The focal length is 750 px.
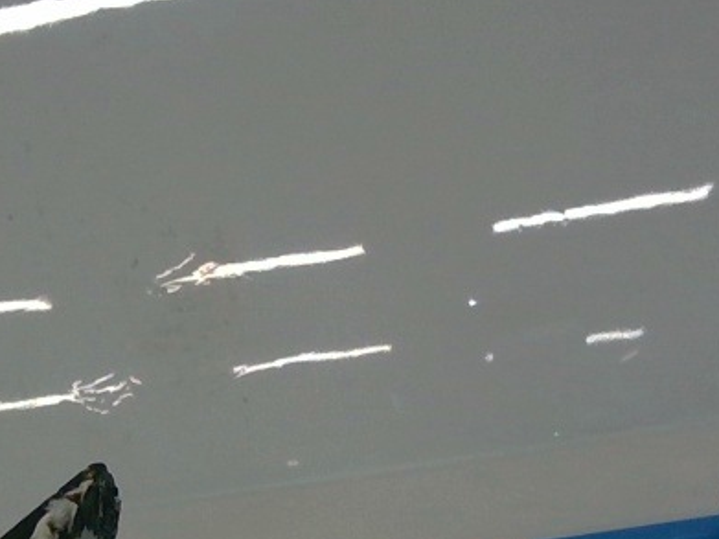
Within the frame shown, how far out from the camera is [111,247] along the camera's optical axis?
0.598 meters

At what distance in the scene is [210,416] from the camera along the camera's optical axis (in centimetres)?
57.6

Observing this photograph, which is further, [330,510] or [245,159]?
[245,159]

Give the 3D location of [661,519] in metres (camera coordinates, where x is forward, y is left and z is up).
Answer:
(0.440, -0.184, -0.153)

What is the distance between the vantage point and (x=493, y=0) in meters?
0.591

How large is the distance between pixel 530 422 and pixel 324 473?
16.2 cm

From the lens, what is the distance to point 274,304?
0.581 m

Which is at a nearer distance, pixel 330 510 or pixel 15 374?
pixel 330 510

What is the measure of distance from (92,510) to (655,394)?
0.529 m

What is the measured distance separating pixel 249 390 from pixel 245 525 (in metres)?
0.106

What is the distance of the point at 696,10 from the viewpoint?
0.577 m

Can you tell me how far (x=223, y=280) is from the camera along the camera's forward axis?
58.7cm

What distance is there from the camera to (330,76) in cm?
59.7

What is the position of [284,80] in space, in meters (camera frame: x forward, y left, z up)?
(0.600, 0.061, 0.152)

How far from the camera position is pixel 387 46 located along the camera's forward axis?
59.5cm

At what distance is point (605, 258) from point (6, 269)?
1.568ft

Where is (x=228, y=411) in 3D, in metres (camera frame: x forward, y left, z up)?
(0.575, 0.103, -0.111)

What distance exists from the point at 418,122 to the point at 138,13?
0.816 feet

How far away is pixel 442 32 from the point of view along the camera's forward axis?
59.2 centimetres

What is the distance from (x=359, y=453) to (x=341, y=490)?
0.114 feet
